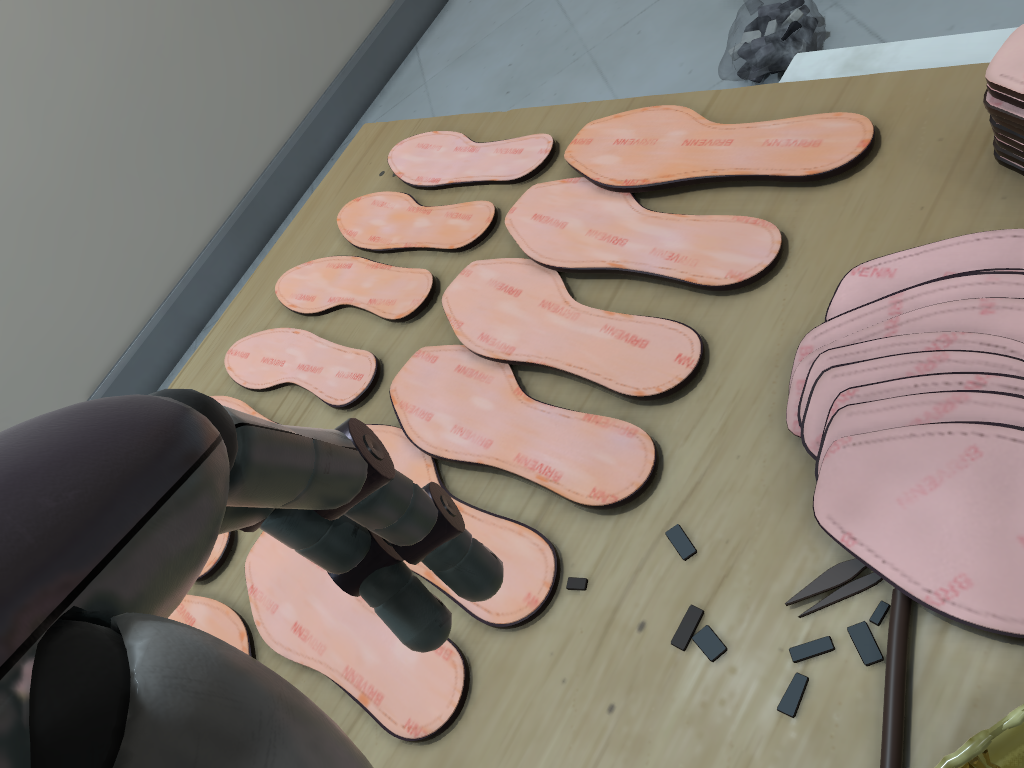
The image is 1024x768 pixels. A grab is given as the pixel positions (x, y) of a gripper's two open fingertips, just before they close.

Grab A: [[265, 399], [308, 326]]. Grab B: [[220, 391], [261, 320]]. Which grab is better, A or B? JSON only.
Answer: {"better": "A", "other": "off_balance"}

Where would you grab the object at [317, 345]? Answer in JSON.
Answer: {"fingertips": [[277, 396], [320, 329]]}

